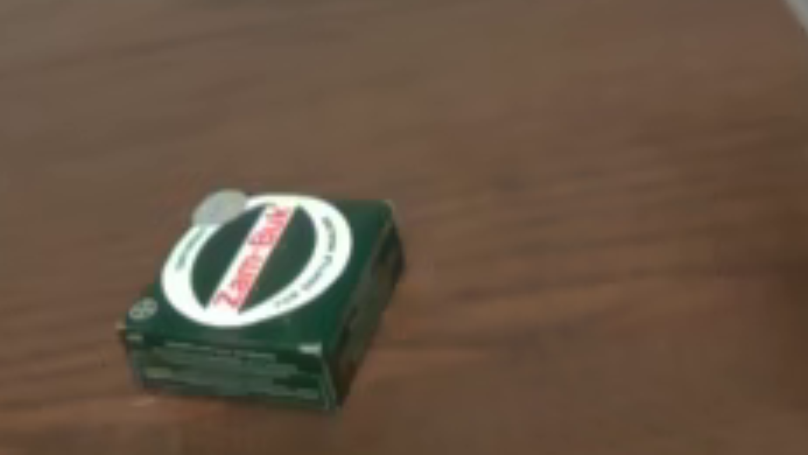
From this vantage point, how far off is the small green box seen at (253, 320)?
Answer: about 31.0 centimeters
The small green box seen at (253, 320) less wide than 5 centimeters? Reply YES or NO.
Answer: NO
